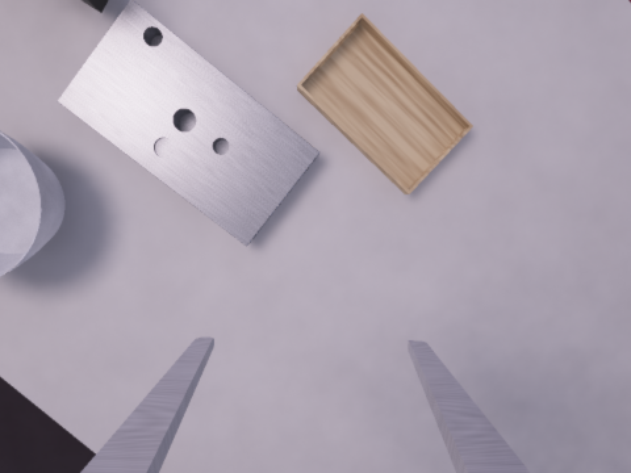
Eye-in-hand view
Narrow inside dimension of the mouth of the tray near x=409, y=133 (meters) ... 0.08 m
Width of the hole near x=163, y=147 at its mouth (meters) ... 0.02 m
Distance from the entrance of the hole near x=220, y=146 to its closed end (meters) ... 0.01 m
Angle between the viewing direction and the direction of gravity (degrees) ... 6°
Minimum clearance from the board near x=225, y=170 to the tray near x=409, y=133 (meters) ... 0.03 m
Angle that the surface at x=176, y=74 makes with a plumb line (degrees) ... 90°
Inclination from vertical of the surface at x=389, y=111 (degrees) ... 90°
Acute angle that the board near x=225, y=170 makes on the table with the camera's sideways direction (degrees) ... 38°
